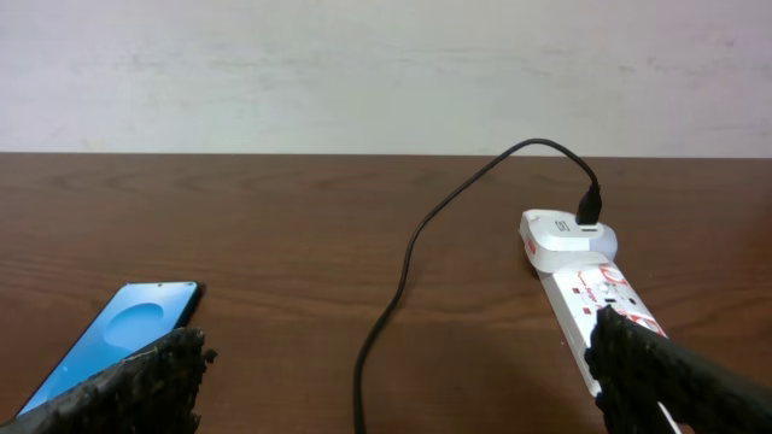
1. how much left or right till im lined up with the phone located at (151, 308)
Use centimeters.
The lateral move that lines the hand up with the phone located at (151, 308) is 19.7 centimeters to the left.
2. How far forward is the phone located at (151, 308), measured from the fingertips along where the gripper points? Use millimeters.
Ignoring sideways offset, the phone located at (151, 308) is ahead of the fingertips along the gripper's axis by 194 millimeters.
